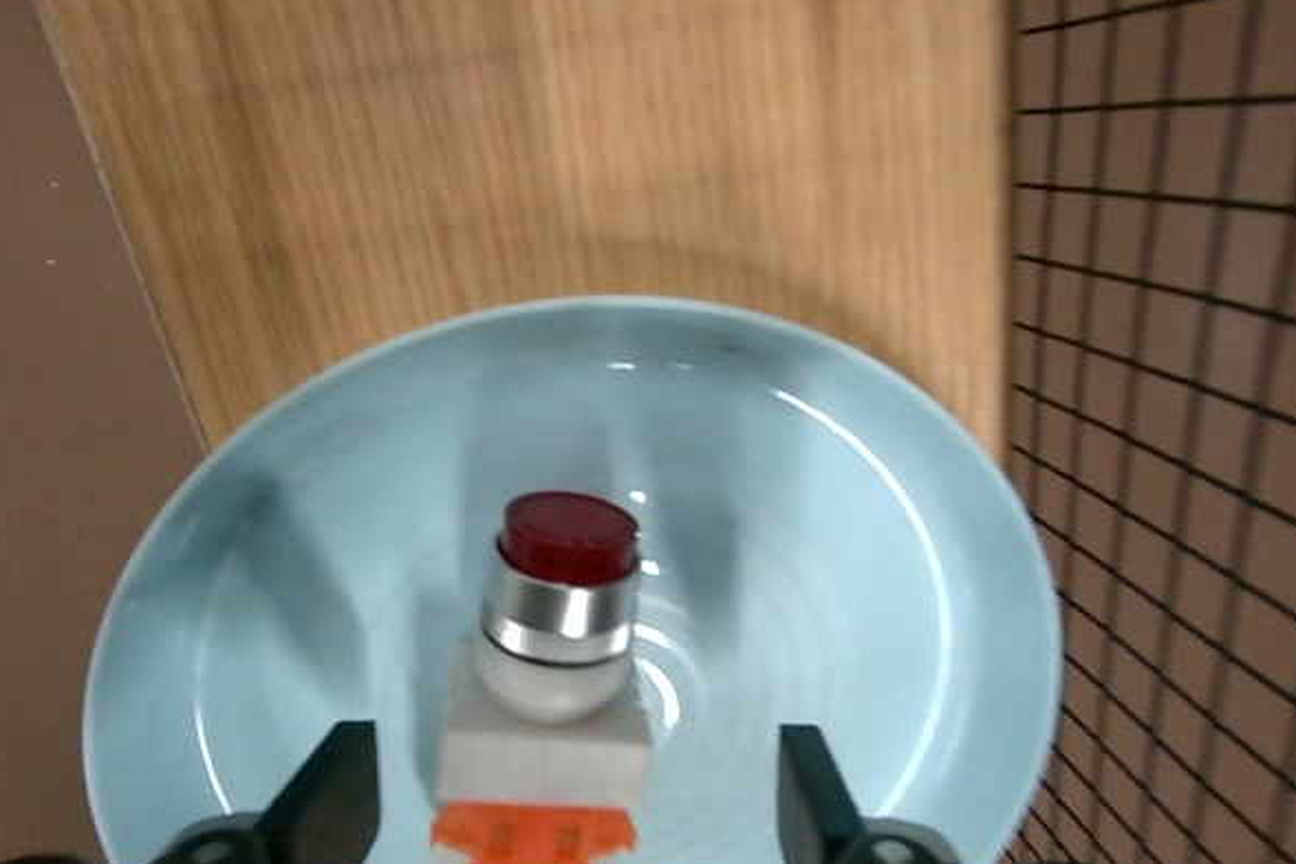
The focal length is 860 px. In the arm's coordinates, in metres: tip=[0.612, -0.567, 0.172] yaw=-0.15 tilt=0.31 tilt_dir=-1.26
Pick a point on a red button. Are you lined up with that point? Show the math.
Red button: at (547, 697)
Going straight down, the gripper lands at: (577, 786)
Gap right in the image ≈ -0.005 m
Gap up in the image ≈ 0.026 m
Image right, in the arm's axes = (cos(yaw), sin(yaw)) = (cos(-0.15), sin(-0.15)) = (0.989, -0.149)
Image up, in the arm's axes = (-sin(yaw), cos(yaw)) = (0.149, 0.989)
Move = gap right × image right + gap up × image up = -0.005 × (0.989, -0.149) + 0.026 × (0.149, 0.989) = (-0.001, 0.026) m
Target = tip + move = (0.612, -0.567) + (-0.001, 0.026) = (0.611, -0.541) m
Length of the move = √((-0.001)² + 0.026²) = 0.026 m
Lined up (within 0.02 m)? 0.026 ≥ 0.02, so no
